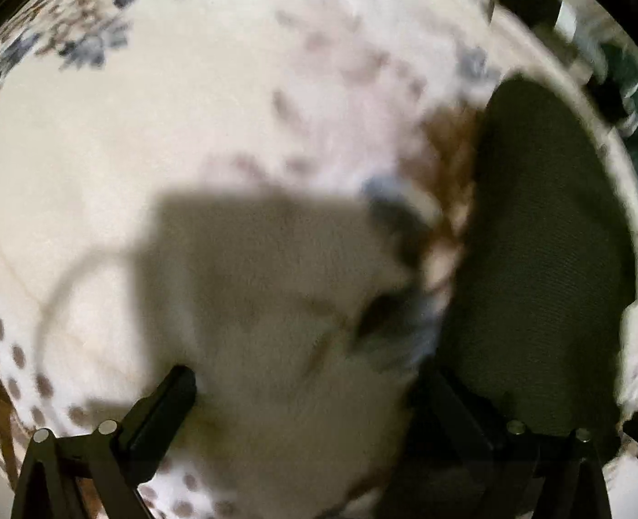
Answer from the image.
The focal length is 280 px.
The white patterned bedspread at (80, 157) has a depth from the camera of 8.4 cm.
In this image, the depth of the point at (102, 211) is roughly 8.7 cm.
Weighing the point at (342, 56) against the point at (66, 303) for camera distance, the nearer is the point at (66, 303).
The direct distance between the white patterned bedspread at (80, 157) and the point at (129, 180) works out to 3.1 cm.
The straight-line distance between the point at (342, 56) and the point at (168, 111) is 8.8 cm.
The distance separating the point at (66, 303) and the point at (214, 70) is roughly 11.8 cm.
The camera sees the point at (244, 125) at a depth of 10.2 cm.
